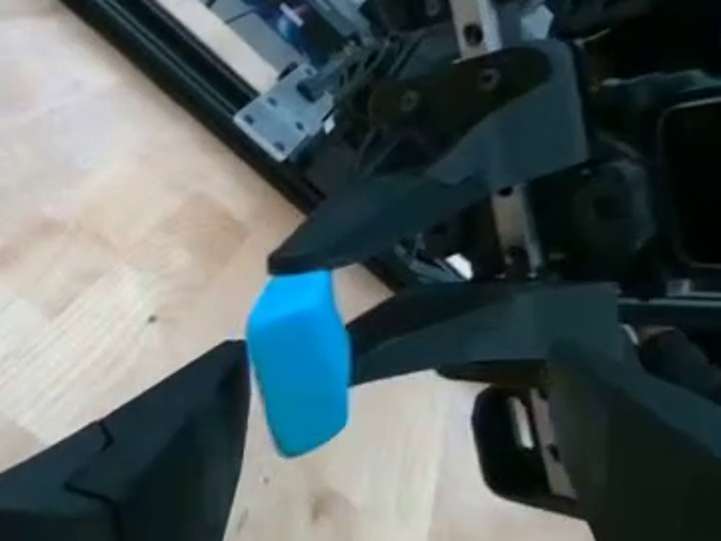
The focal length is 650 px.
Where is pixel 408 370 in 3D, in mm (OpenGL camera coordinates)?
(10, -21, -136)

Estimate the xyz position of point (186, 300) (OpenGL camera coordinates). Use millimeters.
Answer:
(-98, -17, -361)

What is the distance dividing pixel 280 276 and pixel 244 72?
499mm

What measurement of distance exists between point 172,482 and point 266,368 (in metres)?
0.03

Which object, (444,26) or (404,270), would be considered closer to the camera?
(444,26)

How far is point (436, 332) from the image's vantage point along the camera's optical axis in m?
0.14

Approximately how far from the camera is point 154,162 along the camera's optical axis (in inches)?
16.40

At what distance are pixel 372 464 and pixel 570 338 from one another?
24.5cm

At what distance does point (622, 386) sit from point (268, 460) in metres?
0.27

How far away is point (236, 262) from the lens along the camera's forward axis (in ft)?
1.34

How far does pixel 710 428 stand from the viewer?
7.4 centimetres

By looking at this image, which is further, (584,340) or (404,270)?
(404,270)

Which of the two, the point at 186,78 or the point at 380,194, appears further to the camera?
the point at 186,78

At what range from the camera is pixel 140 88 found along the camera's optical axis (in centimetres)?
45.8

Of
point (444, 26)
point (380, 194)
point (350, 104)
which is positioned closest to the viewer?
point (380, 194)

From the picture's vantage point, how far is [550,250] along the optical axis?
0.599 feet

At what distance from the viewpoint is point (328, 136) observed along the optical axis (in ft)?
1.66

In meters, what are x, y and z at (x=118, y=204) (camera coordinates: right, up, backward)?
(-0.141, 0.038, -0.370)

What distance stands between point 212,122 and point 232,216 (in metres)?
0.09

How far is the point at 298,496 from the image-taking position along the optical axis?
1.084ft

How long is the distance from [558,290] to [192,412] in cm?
10.4

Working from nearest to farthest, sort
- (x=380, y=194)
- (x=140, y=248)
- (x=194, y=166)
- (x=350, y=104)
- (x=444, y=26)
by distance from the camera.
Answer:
(x=380, y=194), (x=444, y=26), (x=140, y=248), (x=194, y=166), (x=350, y=104)

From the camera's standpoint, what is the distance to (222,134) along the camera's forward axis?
1.583 feet
